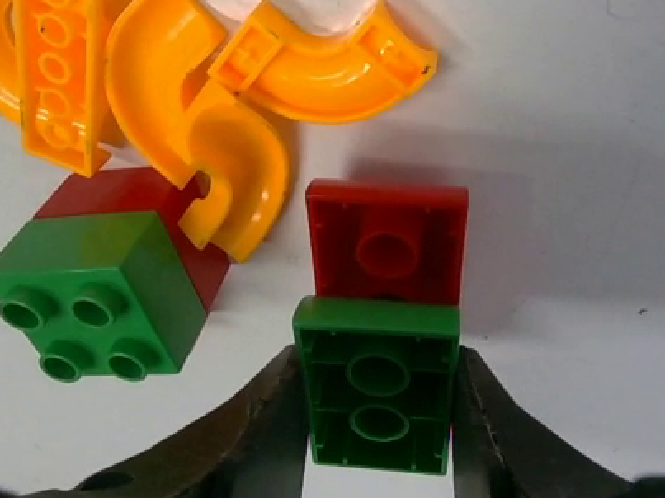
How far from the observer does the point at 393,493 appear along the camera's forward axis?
234 mm

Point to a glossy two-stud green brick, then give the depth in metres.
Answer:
[377,385], 0.134 metres

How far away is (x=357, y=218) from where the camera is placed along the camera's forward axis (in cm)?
13.1

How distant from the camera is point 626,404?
0.182 meters

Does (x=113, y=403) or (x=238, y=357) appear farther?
(x=113, y=403)

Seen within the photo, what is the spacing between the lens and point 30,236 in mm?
143

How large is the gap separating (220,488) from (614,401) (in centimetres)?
14.5

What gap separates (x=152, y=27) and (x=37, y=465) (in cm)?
20.3

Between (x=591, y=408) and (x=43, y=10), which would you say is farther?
(x=591, y=408)

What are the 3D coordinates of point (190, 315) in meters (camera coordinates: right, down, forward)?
(-0.032, 0.015, 0.152)

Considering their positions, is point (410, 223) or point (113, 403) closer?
point (410, 223)

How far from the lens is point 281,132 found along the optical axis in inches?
5.70

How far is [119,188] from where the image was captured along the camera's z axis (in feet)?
0.499

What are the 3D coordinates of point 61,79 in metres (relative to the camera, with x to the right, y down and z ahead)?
(-0.054, -0.034, 0.137)

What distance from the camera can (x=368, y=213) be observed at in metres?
0.130

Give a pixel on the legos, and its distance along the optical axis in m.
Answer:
(53,37), 0.132 m

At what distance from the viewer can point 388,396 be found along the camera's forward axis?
0.451 ft

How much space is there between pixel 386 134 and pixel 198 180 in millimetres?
46

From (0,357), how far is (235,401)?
0.480 ft
